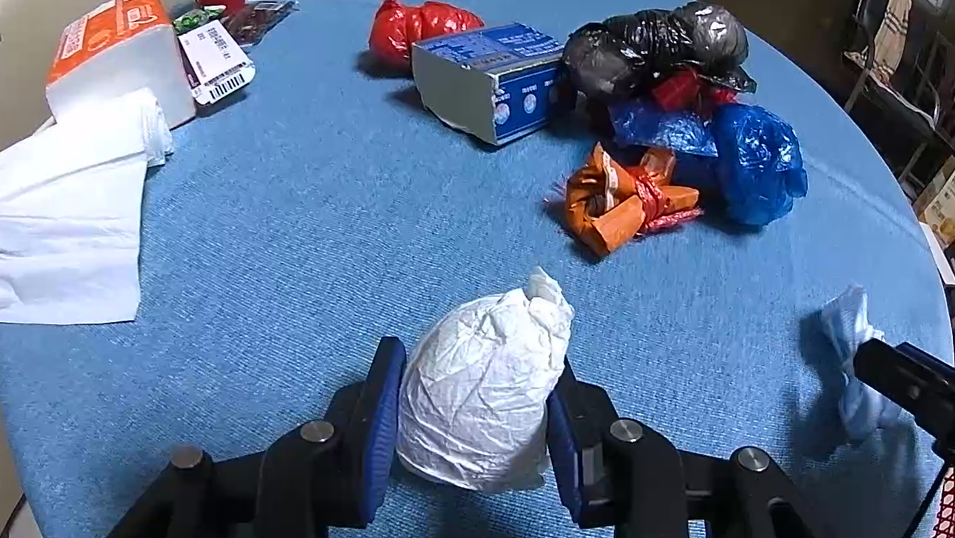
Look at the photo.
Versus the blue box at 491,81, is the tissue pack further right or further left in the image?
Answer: left
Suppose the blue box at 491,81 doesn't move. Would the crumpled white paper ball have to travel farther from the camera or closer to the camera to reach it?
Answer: farther
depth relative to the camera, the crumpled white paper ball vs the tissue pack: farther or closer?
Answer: closer
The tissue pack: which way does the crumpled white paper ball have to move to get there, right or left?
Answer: left
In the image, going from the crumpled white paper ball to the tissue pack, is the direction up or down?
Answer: up
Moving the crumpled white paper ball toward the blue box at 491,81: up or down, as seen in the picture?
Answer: up
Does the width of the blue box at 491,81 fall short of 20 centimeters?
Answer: yep
